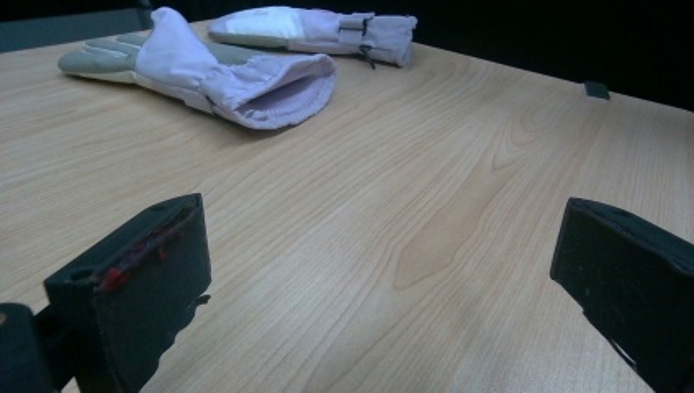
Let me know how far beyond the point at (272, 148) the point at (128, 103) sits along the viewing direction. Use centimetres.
Something like 4.3 cm.
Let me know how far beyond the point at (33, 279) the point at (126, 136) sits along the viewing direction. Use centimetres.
Something like 9.8 cm.
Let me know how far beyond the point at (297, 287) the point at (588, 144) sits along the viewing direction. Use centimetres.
Something like 12.1 cm.
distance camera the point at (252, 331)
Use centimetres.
It's about 13.7 cm away.
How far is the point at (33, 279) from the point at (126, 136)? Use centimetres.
They're about 12.6 cm apart.
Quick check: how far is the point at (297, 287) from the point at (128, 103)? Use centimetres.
About 23.8 cm apart.
